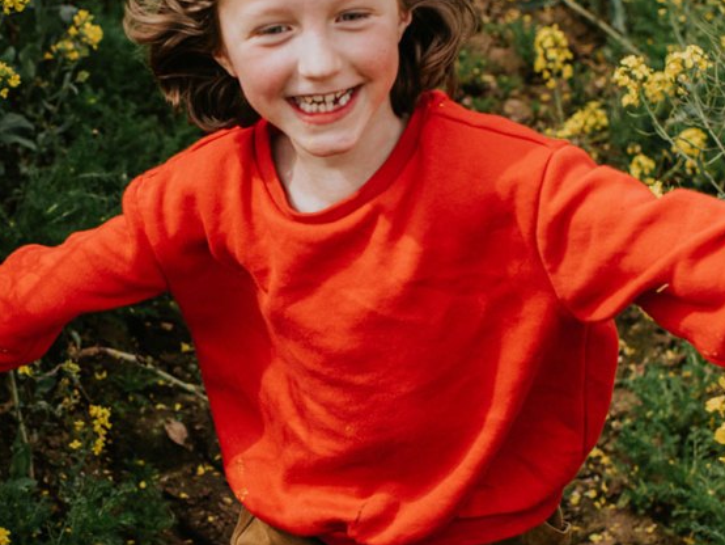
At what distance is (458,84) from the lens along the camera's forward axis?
17.9ft

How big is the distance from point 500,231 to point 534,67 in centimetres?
289

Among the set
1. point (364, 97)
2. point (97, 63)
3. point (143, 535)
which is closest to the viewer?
point (364, 97)

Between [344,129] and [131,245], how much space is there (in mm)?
473

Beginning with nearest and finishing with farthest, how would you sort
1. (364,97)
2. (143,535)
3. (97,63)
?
(364,97)
(143,535)
(97,63)

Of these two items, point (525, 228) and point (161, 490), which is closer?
point (525, 228)

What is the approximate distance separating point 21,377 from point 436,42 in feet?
5.72

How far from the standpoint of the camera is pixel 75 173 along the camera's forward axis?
14.7 feet

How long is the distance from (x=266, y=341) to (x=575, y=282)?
25.1 inches

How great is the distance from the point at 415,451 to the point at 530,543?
1.27 feet

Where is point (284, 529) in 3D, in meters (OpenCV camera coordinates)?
(-0.14, 0.46, 2.94)

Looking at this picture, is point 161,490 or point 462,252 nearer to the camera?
point 462,252

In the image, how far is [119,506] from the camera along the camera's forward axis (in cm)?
386

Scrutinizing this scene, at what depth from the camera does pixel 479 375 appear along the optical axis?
284 centimetres

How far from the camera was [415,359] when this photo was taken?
280 centimetres

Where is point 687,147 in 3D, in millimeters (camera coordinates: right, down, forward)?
(717, -275, 3710)

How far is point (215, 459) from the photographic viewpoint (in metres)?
4.29

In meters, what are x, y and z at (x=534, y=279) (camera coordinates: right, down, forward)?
(0.28, 0.01, 2.76)

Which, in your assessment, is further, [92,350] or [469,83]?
[469,83]

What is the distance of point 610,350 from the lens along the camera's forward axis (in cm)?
301

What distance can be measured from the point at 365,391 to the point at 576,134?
8.23 ft

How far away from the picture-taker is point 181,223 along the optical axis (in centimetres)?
288

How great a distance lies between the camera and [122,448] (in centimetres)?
419
